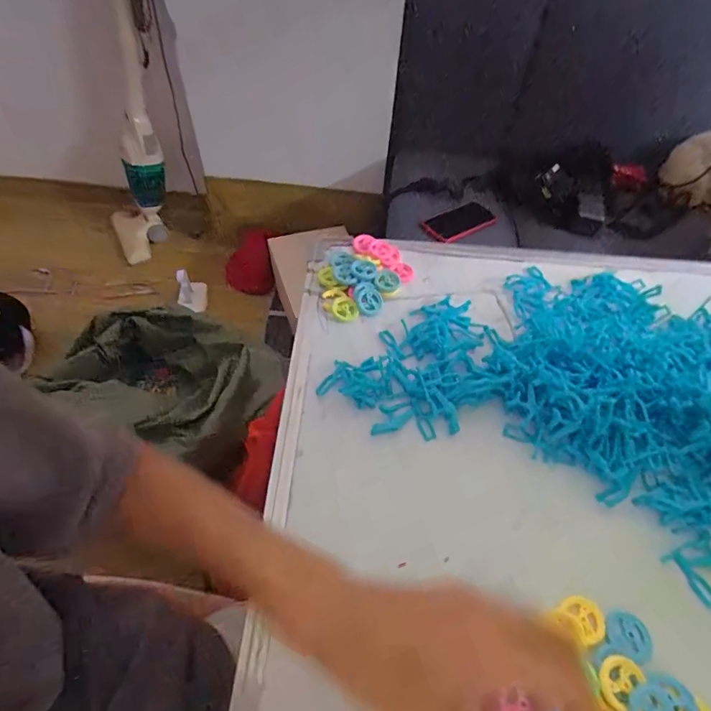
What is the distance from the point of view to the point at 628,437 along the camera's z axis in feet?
1.161

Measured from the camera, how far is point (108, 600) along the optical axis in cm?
31.6

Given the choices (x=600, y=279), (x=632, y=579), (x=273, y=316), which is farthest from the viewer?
(x=273, y=316)

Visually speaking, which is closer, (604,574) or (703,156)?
(604,574)

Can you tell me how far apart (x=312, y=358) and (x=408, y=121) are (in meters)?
0.749

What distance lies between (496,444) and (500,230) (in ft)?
2.230

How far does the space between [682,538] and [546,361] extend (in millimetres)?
166

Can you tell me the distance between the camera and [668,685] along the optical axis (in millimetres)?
276

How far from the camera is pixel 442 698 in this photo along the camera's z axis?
21.2 centimetres

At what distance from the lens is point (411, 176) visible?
1.011 m

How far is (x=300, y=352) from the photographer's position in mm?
426

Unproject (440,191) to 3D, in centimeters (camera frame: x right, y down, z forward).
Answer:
(19.7, -38.1, 100.7)

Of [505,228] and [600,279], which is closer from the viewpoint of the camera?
[600,279]

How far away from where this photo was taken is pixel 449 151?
37.66 inches

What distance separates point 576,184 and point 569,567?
840 mm

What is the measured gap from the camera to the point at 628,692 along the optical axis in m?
0.264

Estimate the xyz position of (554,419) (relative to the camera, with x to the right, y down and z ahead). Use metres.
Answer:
(0.169, 0.054, 0.369)

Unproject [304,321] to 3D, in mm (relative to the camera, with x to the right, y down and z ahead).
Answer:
(-53, -36, 458)

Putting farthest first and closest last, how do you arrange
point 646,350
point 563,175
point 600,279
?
1. point 563,175
2. point 600,279
3. point 646,350

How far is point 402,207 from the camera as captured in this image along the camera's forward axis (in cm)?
102.6

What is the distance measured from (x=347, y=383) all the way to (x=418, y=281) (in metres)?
0.173

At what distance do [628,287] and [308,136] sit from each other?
0.764 meters

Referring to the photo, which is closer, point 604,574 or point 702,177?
point 604,574
